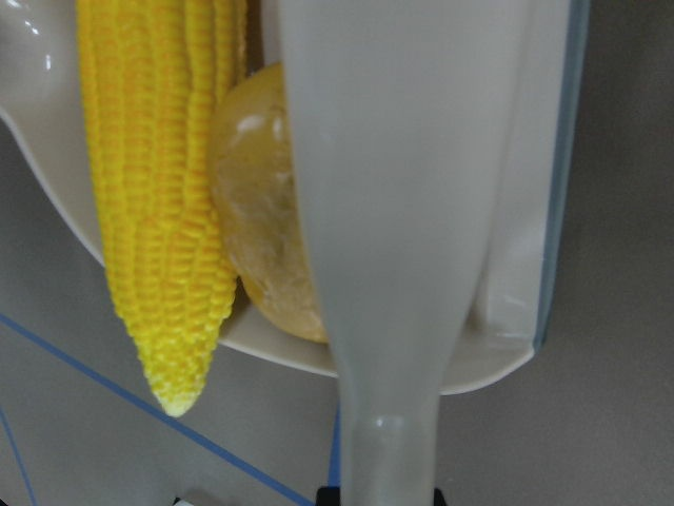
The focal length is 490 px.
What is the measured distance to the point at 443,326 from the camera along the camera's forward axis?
127 mm

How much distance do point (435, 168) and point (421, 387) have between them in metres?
0.058

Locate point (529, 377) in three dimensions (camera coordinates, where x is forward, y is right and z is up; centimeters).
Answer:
(18.6, 7.3, -4.8)

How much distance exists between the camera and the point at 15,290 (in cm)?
38.2

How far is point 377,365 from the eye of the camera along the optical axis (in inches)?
5.01

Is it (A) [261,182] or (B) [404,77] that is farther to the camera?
(A) [261,182]

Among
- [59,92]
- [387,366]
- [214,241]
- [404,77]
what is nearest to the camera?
[404,77]

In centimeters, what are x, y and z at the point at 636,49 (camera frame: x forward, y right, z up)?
(12.6, 7.8, 5.3)

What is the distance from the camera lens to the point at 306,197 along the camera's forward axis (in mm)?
122

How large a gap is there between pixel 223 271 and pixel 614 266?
123mm

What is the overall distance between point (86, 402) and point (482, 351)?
0.362 m

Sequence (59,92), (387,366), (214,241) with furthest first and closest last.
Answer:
1. (59,92)
2. (214,241)
3. (387,366)

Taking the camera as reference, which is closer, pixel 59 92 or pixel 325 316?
pixel 325 316

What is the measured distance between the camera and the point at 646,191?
0.139 m

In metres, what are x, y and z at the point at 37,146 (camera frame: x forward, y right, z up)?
(0.168, -0.104, 0.036)

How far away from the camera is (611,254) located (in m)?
0.152

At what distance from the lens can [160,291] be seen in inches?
5.88

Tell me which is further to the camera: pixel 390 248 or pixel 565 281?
pixel 565 281

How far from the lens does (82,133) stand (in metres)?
0.173

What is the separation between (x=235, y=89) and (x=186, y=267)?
5.4 cm

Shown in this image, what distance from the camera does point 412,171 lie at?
112 mm

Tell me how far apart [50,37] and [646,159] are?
197 mm

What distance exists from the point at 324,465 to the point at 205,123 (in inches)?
8.26
